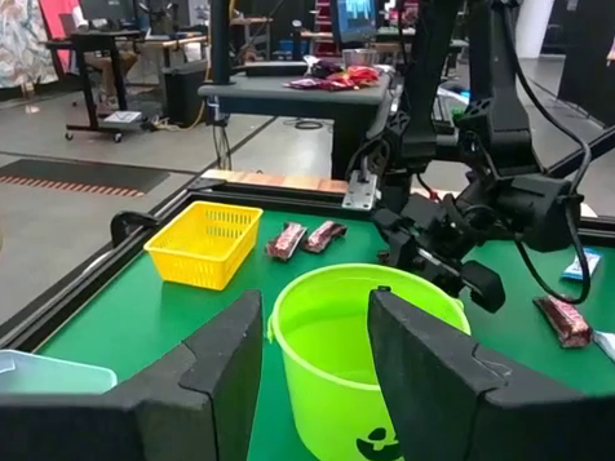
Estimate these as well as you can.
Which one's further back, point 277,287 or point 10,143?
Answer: point 10,143
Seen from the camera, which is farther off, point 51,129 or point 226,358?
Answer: Farther: point 51,129
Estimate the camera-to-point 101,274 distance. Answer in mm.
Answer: It's about 534mm away.
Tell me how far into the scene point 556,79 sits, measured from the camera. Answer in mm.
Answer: Close to 5748mm.
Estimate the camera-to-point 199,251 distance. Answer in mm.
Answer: The camera is 622mm from point 199,251.
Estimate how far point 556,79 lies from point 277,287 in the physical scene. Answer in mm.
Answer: Around 6511mm, point to point.
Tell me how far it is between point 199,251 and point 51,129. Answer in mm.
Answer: About 4633mm.
